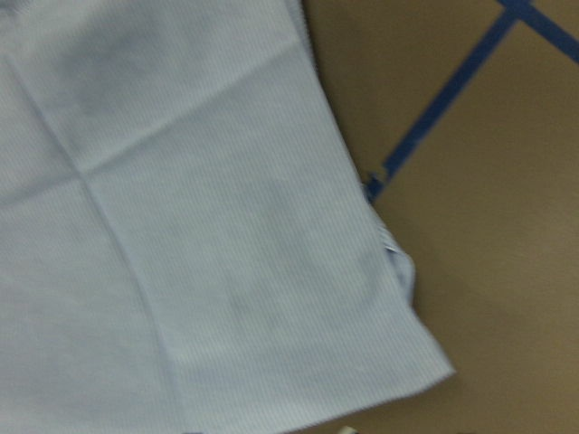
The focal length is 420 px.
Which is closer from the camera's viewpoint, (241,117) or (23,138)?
(241,117)

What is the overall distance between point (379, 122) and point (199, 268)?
0.142 meters

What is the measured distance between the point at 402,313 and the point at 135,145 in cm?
19.3

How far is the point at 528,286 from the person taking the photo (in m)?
0.247

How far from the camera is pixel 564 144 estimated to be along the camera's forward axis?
241 mm

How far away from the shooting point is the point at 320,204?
0.819 ft

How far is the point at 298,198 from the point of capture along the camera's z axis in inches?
9.87

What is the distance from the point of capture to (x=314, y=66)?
254 millimetres

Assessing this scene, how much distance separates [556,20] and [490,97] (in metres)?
0.055

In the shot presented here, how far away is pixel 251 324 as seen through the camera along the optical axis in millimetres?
258

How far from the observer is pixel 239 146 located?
0.836 ft

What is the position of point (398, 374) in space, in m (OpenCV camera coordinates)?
(0.062, 0.092, 0.242)

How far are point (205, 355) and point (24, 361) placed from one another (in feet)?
0.402

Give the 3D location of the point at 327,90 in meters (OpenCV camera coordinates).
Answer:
(0.022, -0.076, 0.256)

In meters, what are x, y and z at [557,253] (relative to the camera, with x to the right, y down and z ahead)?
(0.156, 0.022, 0.245)

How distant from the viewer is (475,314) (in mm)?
252

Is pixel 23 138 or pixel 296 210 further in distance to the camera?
pixel 23 138

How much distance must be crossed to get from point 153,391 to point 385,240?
175 millimetres

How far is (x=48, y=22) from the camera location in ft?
0.877

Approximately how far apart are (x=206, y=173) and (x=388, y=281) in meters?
0.128

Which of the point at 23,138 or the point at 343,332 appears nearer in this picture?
the point at 343,332
